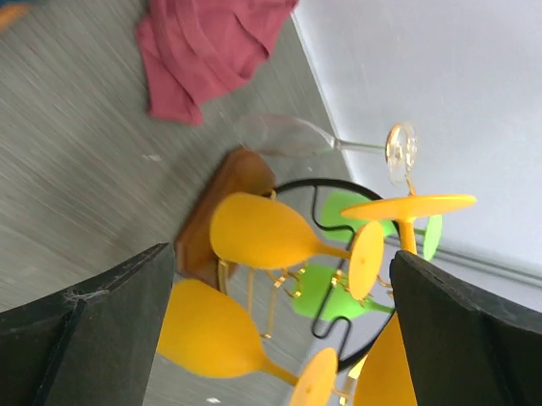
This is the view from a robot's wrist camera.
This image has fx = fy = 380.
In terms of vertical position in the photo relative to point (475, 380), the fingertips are further up.
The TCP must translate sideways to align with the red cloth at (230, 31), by 70 mm left.
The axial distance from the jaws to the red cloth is 388 mm.
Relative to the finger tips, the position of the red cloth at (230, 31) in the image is higher.
